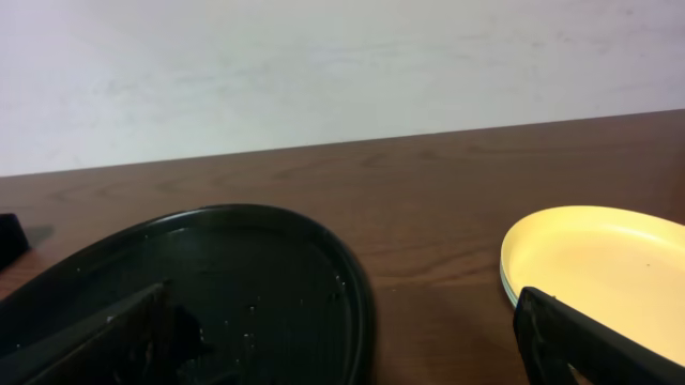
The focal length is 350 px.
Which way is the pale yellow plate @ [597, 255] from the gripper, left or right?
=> right
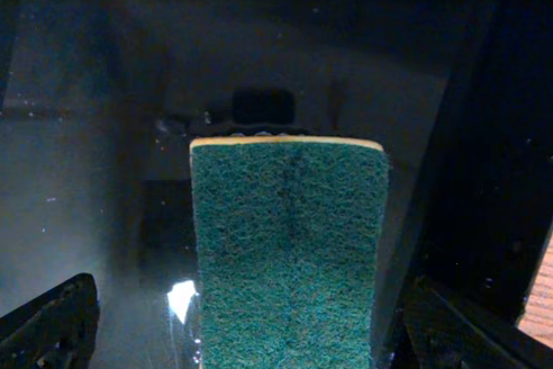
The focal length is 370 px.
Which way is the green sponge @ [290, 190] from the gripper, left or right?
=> right
